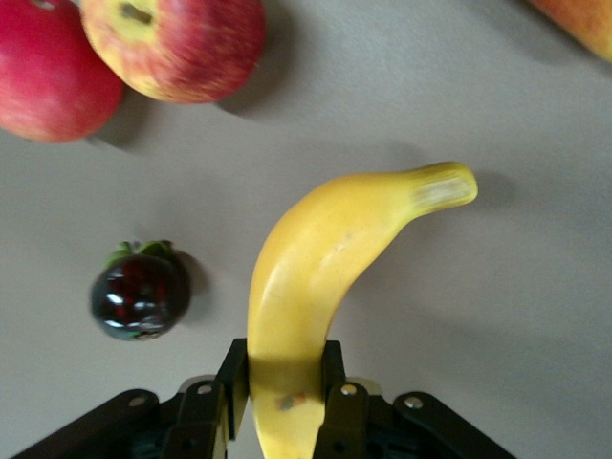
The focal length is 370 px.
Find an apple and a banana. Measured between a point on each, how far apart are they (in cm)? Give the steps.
Apple: pixel (184, 52), depth ~ 14.3 cm
Banana: pixel (330, 236), depth ~ 12.7 cm
Gap in the image plane ~ 9.1 cm
Depth gap = 14.3 - 12.7 = 1.6 cm
Distance = sqrt(gap in the image plane**2 + depth gap**2) = sqrt(9.1**2 + 1.6**2) = 9.2 cm
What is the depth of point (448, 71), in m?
0.16
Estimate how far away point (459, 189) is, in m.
0.13
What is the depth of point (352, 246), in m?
0.13
